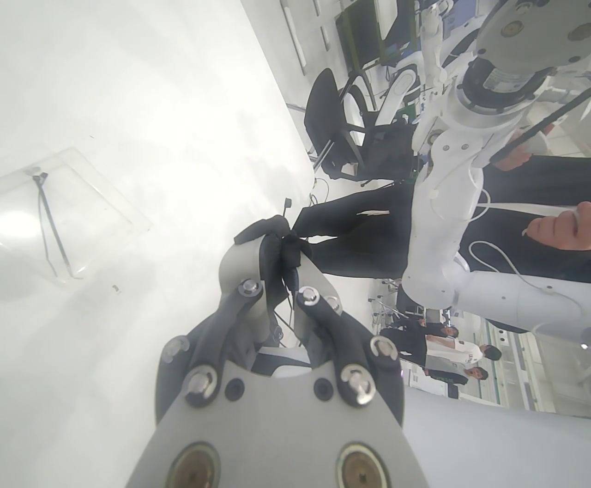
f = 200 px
between the spot at pixel x=403, y=49 and the black chair located at x=333, y=121 which is further from camera
Reply in plain English.
Answer: The spot at pixel x=403, y=49, I'd say.
What depth does the camera see the spot at pixel x=149, y=393 at, in metres? Reply in plain English.
Answer: Around 0.258 m.
Does the spot at pixel x=364, y=296 fall at a range of less than 7.9 m from the camera?
Answer: Yes.
How far does the spot at pixel x=498, y=111 lie from the point of view of this shot, in metres? Reply in plain English.
Answer: That's 0.206 m.
What's the z-distance of the spot at pixel x=358, y=242 from the camera, in metres? Reply in plain English.
Answer: 0.807 m from the camera.
How much distance separates the camera from the spot at pixel x=167, y=375, in metres? Reply in plain English.
Answer: Around 0.069 m.
What is the distance between the black chair located at x=333, y=121 and the spot at pixel x=364, y=296, measured point to point, in metres? Reply in plain English.
Answer: About 2.872 m apart.
Compute the depth of the spot at pixel x=192, y=270 in camera coordinates. Use metres. Reply in plain English.
Answer: 0.312 m.
